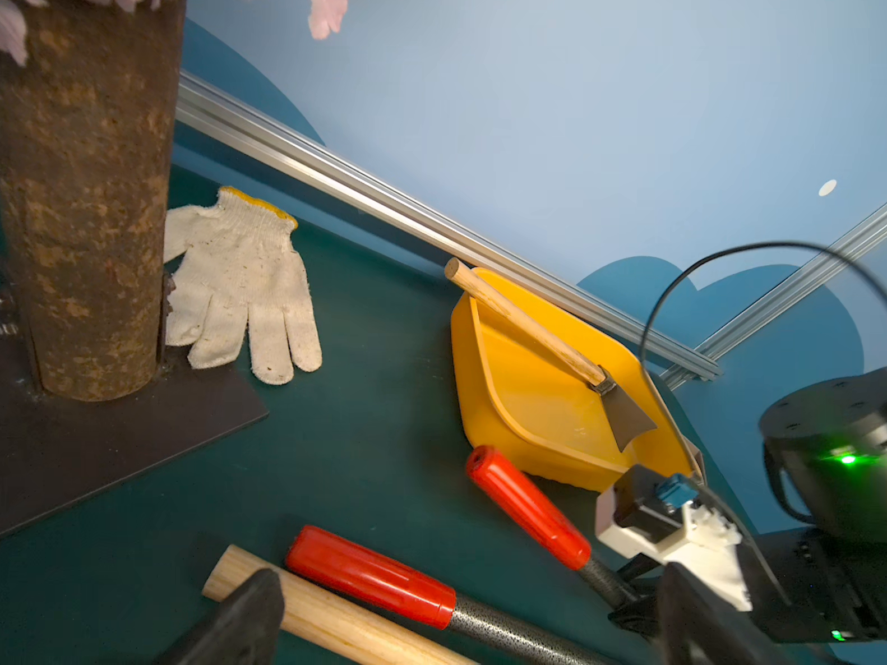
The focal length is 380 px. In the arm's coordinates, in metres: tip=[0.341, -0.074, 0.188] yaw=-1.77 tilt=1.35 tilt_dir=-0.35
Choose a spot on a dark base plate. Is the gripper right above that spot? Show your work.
Dark base plate: pixel (32, 451)
Spot straight below the gripper: below the image
Error right in the image ≈ -0.152 m
Error up in the image ≈ 0.076 m
Image right, in the arm's axes = (cos(yaw), sin(yaw)) = (cos(-1.77), sin(-1.77)) = (-0.198, -0.980)
Image up, in the arm's axes = (-sin(yaw), cos(yaw)) = (0.980, -0.198)
Move = error right × image right + error up × image up = -0.152 × (-0.198, -0.980) + 0.076 × (0.980, -0.198) = (0.105, 0.134) m
Target = tip + move = (0.341, -0.074) + (0.105, 0.134) = (0.446, 0.060) m
Length of the move = √(0.105² + 0.134²) = 0.170 m
Lined up (within 0.02 m)? 0.170 ≥ 0.02, so no
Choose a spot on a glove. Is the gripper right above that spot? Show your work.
Glove: pixel (241, 276)
Spot straight below the gripper: below the image
Error right in the image ≈ -0.125 m
Error up in the image ≈ 0.249 m
Image right, in the arm's axes = (cos(yaw), sin(yaw)) = (cos(-1.77), sin(-1.77)) = (-0.198, -0.980)
Image up, in the arm's axes = (-sin(yaw), cos(yaw)) = (0.980, -0.198)
Move = error right × image right + error up × image up = -0.125 × (-0.198, -0.980) + 0.249 × (0.980, -0.198) = (0.269, 0.073) m
Target = tip + move = (0.341, -0.074) + (0.269, 0.073) = (0.610, -0.001) m
Length of the move = √(0.269² + 0.073²) = 0.279 m
Lined up (within 0.02 m)? 0.279 ≥ 0.02, so no
